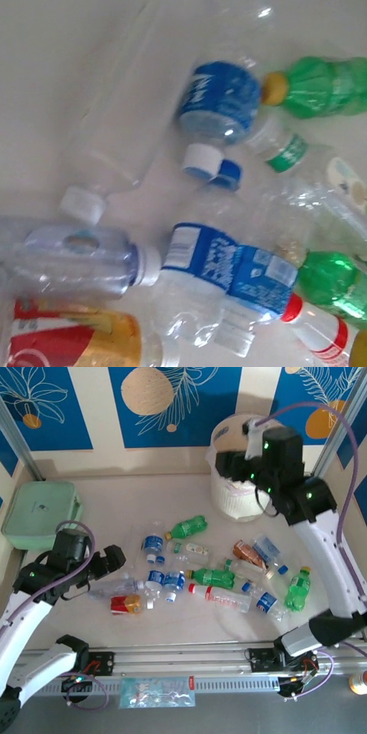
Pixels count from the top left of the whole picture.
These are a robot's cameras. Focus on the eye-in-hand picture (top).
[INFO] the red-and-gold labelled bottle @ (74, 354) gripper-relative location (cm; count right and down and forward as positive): -6, +11, +10
